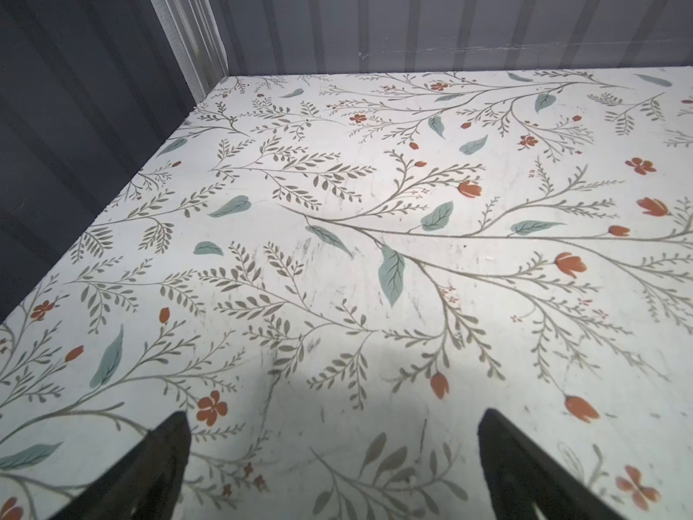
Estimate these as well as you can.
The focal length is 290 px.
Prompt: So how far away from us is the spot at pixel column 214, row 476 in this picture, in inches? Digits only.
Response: 4.8

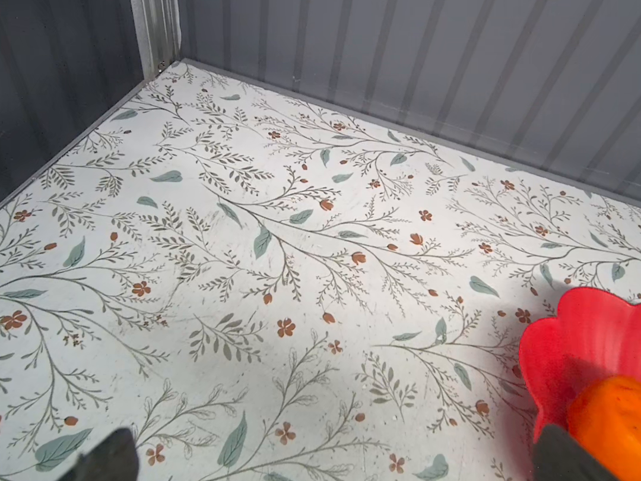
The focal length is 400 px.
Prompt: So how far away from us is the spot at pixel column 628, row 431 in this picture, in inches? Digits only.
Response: 10.5

